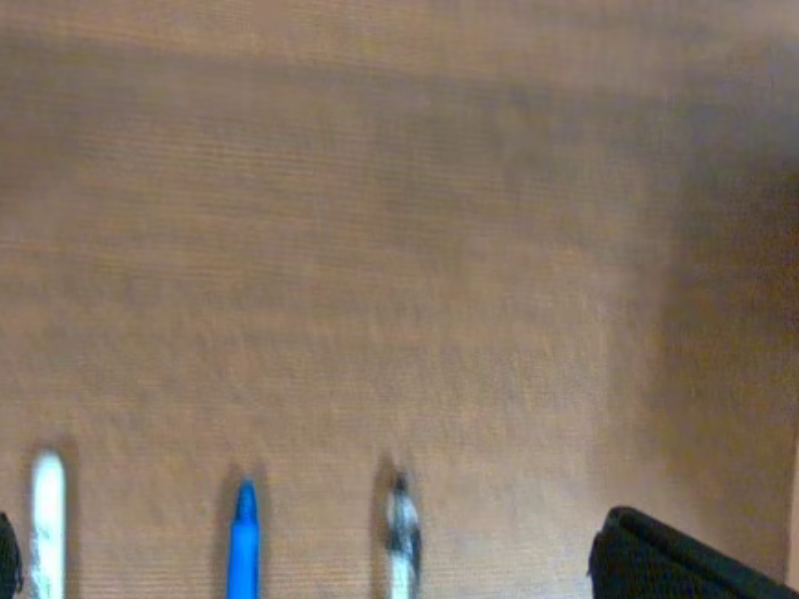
What forward distance along the approach axis separates the fingertips from the blue pen located at (246, 532), in cm? Round it. Format: JSON
Answer:
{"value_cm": 10}
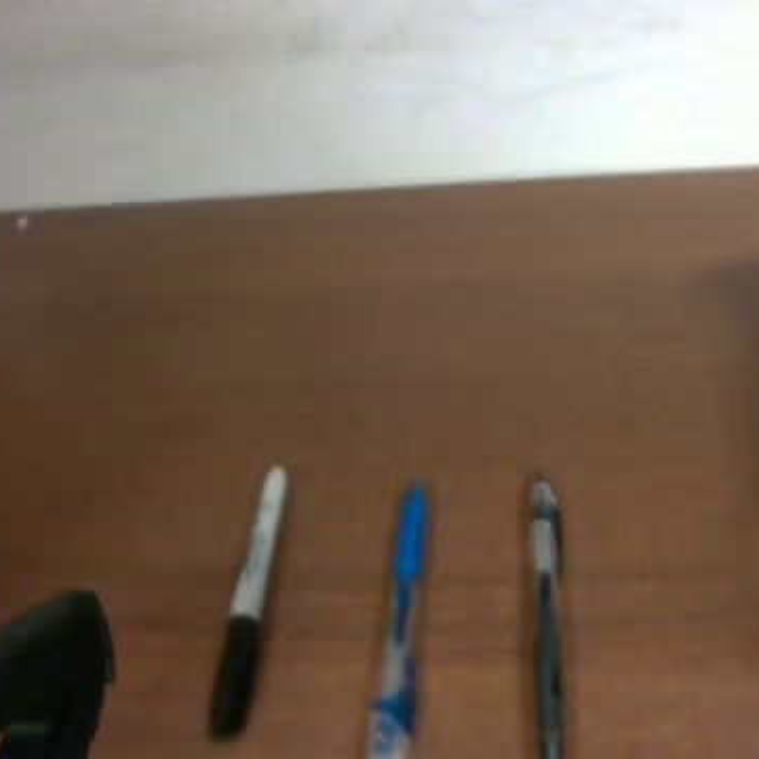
What forward distance along the approach axis separates the fingertips from the marker located at (241, 660), in cm? Round it. Format: JSON
Answer:
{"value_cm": 13}
